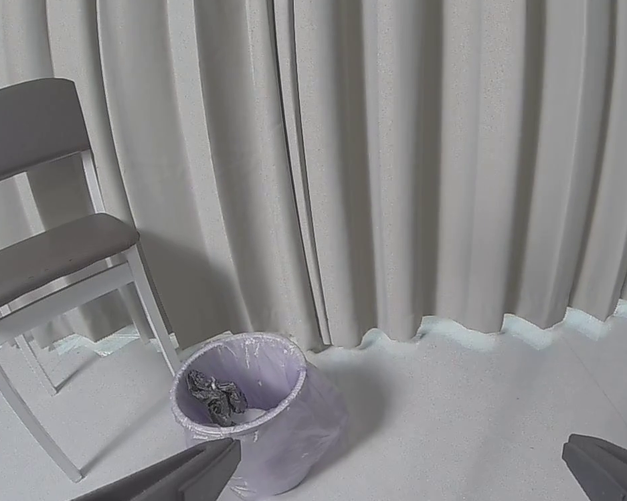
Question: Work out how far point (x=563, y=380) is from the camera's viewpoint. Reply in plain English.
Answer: The distance between the lens and point (x=563, y=380) is 66.1 cm.

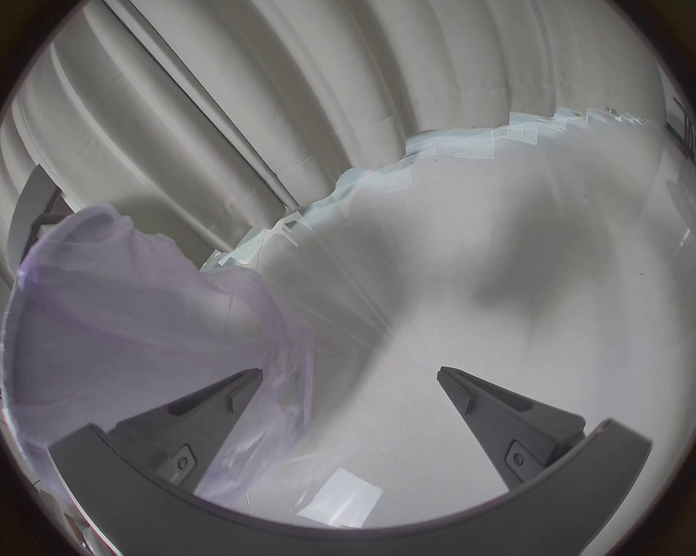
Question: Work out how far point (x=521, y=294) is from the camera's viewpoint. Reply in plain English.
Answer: The distance between the lens and point (x=521, y=294) is 14.4 cm.

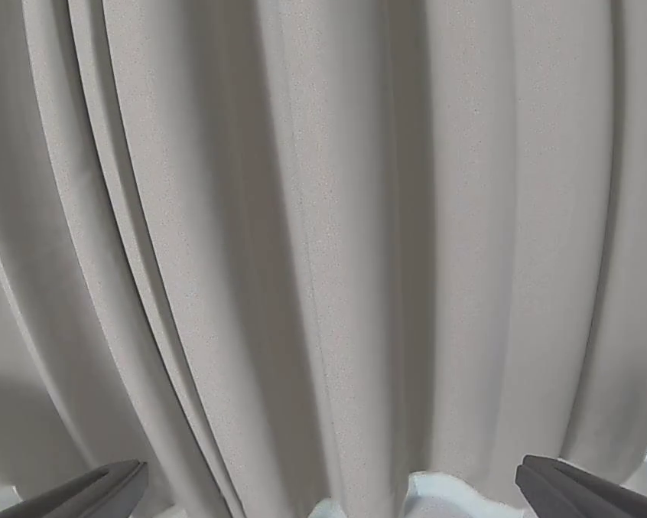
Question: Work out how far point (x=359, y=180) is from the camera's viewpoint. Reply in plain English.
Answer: The distance between the lens and point (x=359, y=180) is 35.6 cm.

